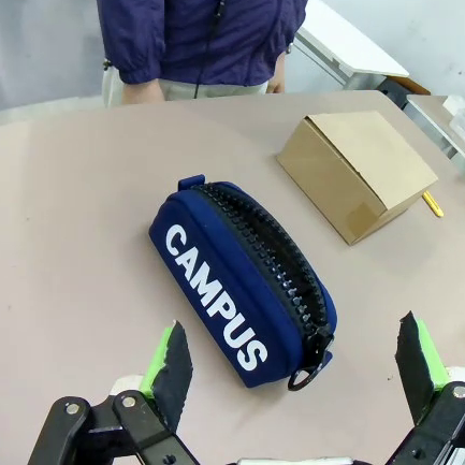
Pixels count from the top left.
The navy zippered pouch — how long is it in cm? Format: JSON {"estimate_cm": 22.5}
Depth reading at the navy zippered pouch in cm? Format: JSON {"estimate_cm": 32.2}
